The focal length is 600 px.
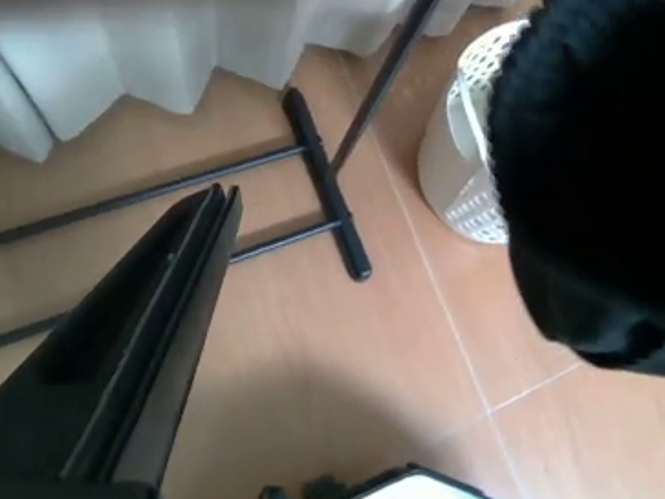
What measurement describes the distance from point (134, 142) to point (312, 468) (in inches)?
27.28

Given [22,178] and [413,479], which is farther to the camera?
[22,178]

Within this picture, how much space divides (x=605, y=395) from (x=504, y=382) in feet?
0.776

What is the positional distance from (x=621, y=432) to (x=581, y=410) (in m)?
0.104

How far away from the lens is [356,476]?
1104 millimetres

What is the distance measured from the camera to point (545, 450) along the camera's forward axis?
1.177 metres

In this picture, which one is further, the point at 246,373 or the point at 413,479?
the point at 246,373

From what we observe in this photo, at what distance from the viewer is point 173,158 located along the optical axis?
119.4 centimetres

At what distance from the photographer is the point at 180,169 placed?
1.190 m

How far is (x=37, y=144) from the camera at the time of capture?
3.542 ft

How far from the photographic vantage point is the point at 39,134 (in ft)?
3.511

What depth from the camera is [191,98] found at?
1160 millimetres

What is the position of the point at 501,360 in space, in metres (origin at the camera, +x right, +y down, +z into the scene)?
(0.349, 0.230, 1.209)

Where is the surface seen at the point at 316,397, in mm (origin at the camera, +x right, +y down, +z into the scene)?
(-27, 273, 1129)

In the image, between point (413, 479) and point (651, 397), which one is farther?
point (651, 397)

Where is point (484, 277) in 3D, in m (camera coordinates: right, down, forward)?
(0.325, 0.061, 1.249)

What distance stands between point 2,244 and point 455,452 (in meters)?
0.897

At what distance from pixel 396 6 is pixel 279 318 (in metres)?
0.643

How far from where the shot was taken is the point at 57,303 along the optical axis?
3.597 feet

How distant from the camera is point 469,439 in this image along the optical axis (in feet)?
3.796

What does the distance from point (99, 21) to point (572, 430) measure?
114.2 cm
